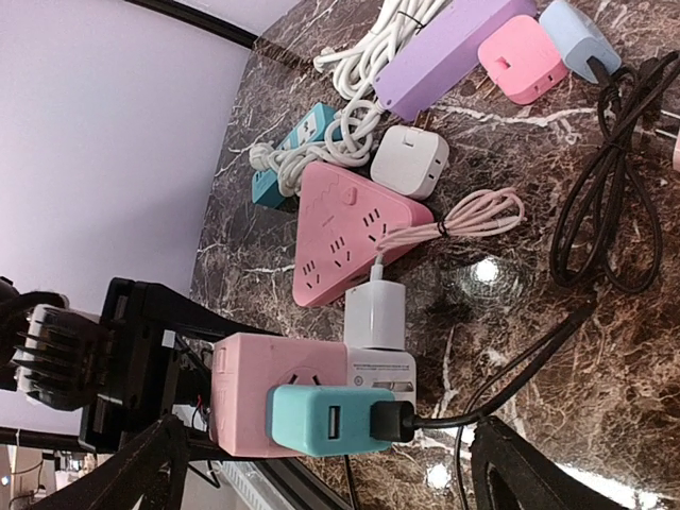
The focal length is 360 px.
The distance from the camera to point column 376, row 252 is 27.0 centimetres.
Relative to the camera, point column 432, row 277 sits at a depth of 26.1 centimetres.
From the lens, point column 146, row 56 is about 65.5 centimetres away.
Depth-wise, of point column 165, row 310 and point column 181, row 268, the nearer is point column 165, row 310.
